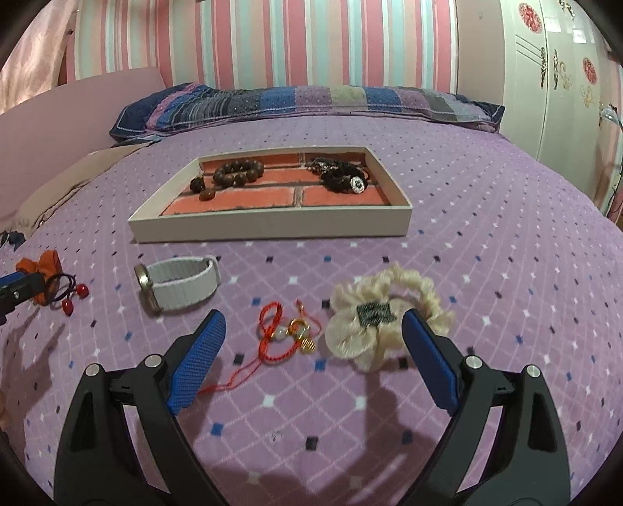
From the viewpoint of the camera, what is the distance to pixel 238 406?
11.3cm

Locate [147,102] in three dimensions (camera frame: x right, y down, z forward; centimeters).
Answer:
(-101.0, -89.9, 102.5)

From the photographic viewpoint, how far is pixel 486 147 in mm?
628

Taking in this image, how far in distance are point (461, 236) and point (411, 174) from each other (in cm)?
18.7

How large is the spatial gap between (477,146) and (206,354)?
88.7 centimetres

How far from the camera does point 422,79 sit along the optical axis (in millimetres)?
1273

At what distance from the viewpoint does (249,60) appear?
1.28 m

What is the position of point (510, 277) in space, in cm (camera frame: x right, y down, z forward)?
(20.3, 3.0, 18.1)

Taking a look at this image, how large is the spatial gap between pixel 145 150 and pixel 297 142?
69.8 centimetres

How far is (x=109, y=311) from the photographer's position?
0.16m

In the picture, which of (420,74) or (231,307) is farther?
(420,74)

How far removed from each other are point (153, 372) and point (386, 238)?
229mm

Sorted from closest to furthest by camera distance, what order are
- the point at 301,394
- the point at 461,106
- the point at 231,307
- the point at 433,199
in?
the point at 301,394 → the point at 231,307 → the point at 433,199 → the point at 461,106

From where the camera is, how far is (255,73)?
1.34 metres

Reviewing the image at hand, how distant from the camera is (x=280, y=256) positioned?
0.22 m

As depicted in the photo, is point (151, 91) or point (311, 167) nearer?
point (311, 167)

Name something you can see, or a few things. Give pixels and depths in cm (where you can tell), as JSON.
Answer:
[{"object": "cream flower scrunchie", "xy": [374, 321], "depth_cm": 14.2}, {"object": "red string bracelet", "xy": [280, 335]}]

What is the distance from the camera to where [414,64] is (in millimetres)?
1211
